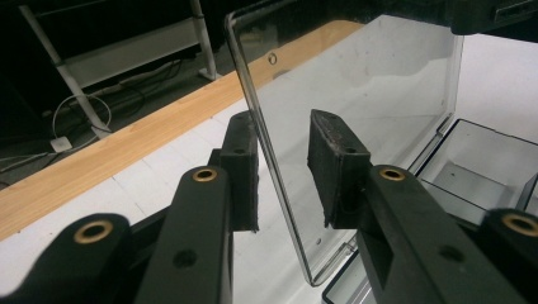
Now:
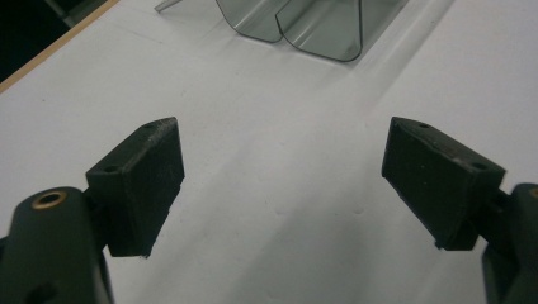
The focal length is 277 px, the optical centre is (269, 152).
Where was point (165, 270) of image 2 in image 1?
out of view
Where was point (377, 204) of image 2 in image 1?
out of view
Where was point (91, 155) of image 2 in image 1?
out of view
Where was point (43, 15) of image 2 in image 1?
[36, 59]
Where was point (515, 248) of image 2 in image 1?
on the gripper
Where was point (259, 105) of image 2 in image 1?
out of view
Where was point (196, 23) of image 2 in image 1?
[259, 266]
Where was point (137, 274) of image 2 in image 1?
out of view
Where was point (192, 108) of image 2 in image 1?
out of view
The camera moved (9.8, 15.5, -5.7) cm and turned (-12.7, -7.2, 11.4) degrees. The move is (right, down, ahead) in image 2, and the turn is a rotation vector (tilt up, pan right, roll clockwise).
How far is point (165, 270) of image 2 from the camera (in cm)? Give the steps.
Same point in image 1: out of view, so can't triangulate
Depth ≈ 13.6 cm
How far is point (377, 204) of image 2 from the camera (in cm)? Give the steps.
Same point in image 1: out of view, so can't triangulate
Depth ≈ 12.2 cm
